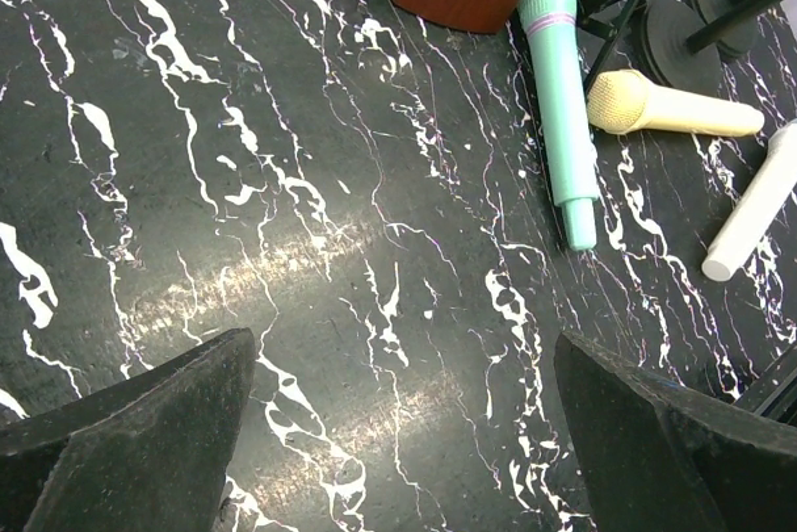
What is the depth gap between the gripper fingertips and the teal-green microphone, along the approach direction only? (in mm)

317 millimeters

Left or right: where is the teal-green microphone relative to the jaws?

right

